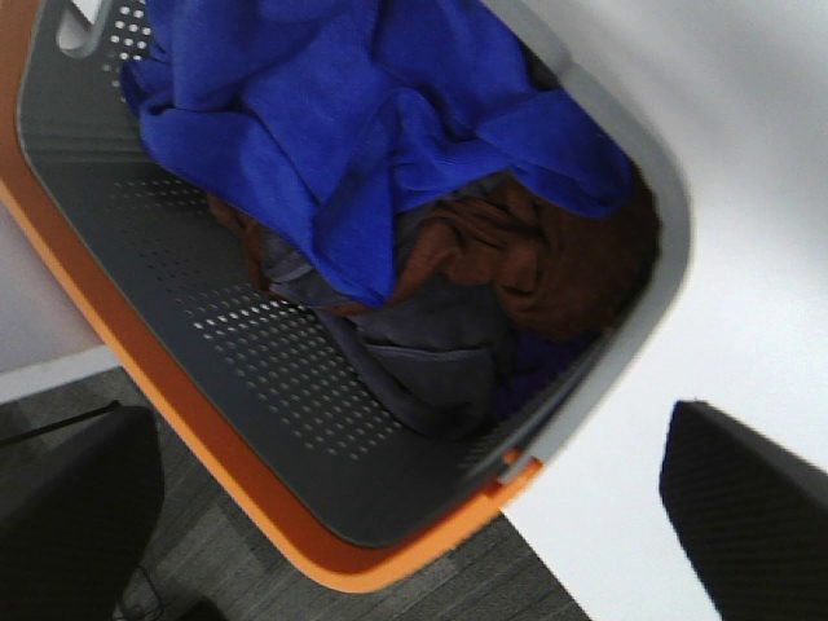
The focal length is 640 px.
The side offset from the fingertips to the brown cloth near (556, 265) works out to 9 cm to the right.
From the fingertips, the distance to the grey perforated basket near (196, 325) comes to 31 cm.
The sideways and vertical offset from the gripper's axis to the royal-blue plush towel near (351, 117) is 3 cm to the left and 3 cm up.
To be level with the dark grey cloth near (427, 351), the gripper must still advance 26 cm.
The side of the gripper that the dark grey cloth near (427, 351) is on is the right.
